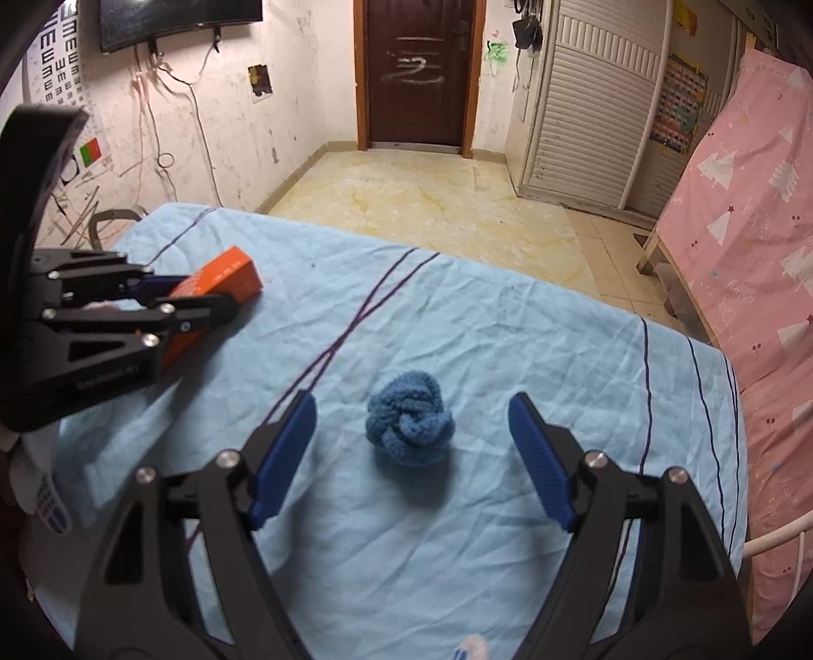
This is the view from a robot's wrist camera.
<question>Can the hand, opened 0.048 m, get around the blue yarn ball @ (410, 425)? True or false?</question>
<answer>True.</answer>
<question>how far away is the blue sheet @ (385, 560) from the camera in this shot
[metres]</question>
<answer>From the lens, the blue sheet @ (385, 560) is about 0.090 m away.</answer>
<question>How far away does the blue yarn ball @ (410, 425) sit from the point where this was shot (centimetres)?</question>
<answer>The blue yarn ball @ (410, 425) is at a depth of 9.9 cm.</answer>
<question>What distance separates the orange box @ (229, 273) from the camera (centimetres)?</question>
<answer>From the viewpoint of this photo, the orange box @ (229, 273) is 14.9 cm away.</answer>
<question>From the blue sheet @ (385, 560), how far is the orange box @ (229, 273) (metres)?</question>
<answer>A string stretched from the blue sheet @ (385, 560) to the orange box @ (229, 273) would measure 0.156 m.</answer>
